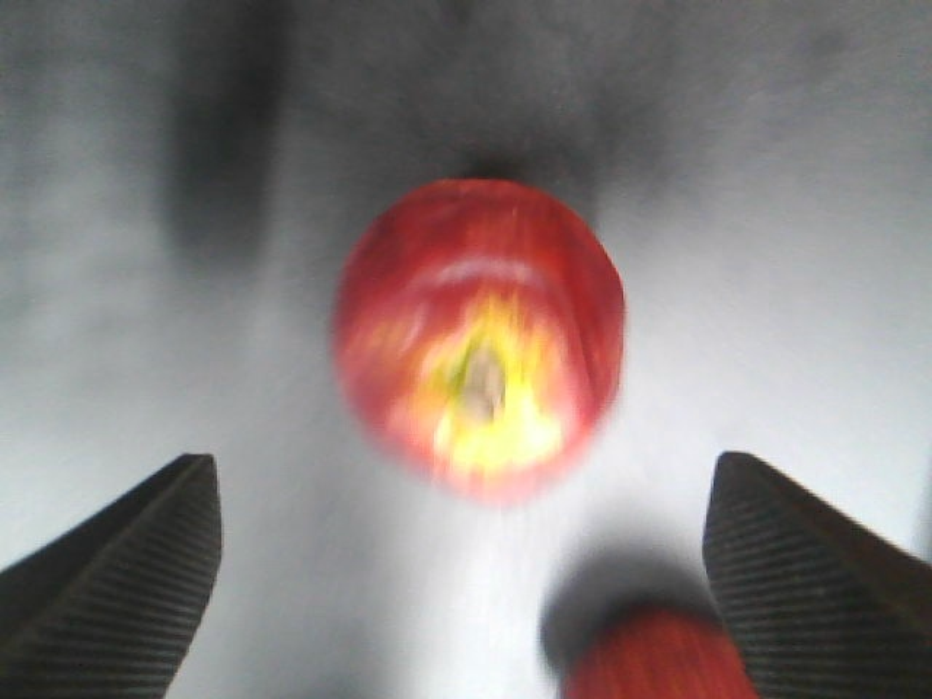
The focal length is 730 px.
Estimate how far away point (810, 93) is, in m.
0.196
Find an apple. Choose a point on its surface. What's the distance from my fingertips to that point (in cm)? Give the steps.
Where the fingertips would meet: at (462, 511), depth ≈ 12.0 cm
Apple: at (481, 312), depth ≈ 14.1 cm
Forward = object depth - fingertip depth = 14.1 - 12.0 = 2.1 cm
Right of the fingertips ≈ 0.4 cm
Down from the fingertips ≈ -3.4 cm
Distance = √(forward² + right² + down²) = √(2.1² + 0.4² + (-3.4)²) = 4.0 cm
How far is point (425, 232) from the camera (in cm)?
14.3
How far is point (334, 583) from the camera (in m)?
0.225
